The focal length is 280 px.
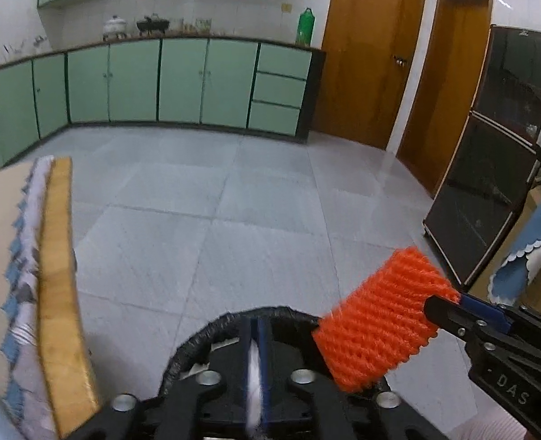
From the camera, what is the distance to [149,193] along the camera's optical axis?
3.878ft

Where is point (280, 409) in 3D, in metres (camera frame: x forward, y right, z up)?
(0.064, 0.004, -0.053)

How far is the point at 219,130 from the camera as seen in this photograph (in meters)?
2.016

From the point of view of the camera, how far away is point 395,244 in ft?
3.916

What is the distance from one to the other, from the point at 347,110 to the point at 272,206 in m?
1.658

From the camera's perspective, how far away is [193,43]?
1616mm

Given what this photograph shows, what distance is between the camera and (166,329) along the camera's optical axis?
0.661m

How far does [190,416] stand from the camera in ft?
0.178

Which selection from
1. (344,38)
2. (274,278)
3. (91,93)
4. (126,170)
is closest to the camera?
(274,278)

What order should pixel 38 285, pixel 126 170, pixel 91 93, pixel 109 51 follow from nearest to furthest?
pixel 38 285
pixel 126 170
pixel 109 51
pixel 91 93

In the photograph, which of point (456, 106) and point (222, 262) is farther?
point (456, 106)

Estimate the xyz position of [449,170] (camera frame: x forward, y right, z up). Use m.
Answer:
(1.135, 0.886, 0.269)

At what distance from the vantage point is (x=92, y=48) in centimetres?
153.4

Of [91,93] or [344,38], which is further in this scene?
[344,38]

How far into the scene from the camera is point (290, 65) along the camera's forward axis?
1.720 metres

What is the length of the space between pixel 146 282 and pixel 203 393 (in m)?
0.813

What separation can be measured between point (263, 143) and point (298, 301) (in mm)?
1377

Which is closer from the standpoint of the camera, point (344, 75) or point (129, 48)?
point (129, 48)

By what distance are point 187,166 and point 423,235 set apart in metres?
1.343

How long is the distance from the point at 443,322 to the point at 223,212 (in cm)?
106.2

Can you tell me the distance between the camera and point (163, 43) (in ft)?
5.246

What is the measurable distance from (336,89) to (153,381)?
2.518 meters

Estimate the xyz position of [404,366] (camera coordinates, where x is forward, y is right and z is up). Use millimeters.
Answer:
(671, 416, -425)
